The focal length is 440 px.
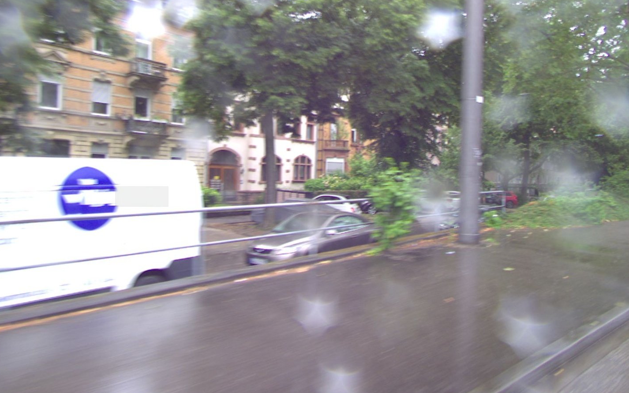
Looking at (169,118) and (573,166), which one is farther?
(573,166)

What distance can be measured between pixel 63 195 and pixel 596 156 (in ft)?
223

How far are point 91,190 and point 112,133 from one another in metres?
21.4

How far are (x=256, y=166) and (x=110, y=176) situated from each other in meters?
27.2

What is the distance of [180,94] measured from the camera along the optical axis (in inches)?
745

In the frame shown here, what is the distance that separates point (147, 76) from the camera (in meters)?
26.4

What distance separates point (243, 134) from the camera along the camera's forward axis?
32746mm

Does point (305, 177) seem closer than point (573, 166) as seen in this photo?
Yes

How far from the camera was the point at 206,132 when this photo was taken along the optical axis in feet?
67.0

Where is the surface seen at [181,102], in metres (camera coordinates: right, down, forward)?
(-5.59, -3.76, 17.98)

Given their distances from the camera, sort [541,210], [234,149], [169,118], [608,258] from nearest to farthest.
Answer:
[608,258] < [541,210] < [169,118] < [234,149]

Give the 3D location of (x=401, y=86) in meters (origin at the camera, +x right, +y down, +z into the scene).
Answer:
(4.14, -5.09, 20.89)

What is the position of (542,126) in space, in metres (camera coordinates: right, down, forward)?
(20.21, -5.96, 39.15)

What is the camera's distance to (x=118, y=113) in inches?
1013

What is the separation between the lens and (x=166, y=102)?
28071 millimetres

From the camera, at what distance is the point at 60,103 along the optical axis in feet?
76.6

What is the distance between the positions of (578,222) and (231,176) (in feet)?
80.3

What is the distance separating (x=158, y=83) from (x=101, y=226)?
905 inches

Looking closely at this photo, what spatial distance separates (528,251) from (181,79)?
12.9 m

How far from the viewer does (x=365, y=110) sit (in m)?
22.3

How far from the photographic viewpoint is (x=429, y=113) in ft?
77.3

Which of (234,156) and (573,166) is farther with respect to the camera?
(573,166)

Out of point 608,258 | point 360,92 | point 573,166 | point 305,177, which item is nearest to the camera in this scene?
point 608,258
